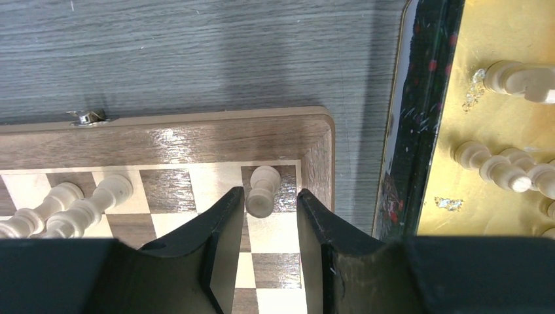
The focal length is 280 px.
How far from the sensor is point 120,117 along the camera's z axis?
0.594ft

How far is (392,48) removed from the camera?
154 millimetres

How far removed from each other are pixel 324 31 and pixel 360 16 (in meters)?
0.020

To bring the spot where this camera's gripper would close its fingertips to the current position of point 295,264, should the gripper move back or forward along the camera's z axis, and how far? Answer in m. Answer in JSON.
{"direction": "forward", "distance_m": 0.032}

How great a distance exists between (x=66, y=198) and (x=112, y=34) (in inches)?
3.91

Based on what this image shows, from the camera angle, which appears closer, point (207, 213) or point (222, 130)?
point (207, 213)

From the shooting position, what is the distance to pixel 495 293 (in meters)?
0.030

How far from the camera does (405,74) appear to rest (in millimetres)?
143

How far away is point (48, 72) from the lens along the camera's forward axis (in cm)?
17.4

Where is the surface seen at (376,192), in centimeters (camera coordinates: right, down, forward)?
(6.8, 2.1, 18.6)

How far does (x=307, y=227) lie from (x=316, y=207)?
0.013 metres

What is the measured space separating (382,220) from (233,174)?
0.316 feet

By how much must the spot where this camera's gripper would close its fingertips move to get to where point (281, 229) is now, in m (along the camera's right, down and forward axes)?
(0.007, 0.024, 0.023)

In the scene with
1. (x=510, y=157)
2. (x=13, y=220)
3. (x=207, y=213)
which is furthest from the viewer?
(x=510, y=157)

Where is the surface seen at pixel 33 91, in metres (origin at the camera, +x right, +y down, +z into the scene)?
(-0.154, -0.044, 0.179)

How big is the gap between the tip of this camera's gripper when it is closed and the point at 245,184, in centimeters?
2.0

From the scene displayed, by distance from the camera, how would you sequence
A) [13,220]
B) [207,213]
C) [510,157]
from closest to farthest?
[207,213], [13,220], [510,157]

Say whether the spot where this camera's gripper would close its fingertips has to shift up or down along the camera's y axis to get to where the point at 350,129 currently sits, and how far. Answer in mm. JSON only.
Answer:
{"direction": "up", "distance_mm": 37}

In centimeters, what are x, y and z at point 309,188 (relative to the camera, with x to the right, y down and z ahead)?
(2.0, 1.6, 16.1)

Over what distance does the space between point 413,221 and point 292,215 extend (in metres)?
0.066

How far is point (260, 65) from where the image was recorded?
162 mm

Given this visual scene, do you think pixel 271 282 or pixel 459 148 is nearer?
pixel 459 148

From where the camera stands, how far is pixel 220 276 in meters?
0.086

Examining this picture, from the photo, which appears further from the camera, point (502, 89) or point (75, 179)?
point (75, 179)

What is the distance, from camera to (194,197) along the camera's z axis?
17.0 cm

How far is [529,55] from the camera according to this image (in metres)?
0.147

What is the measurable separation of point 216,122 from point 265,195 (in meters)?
0.050
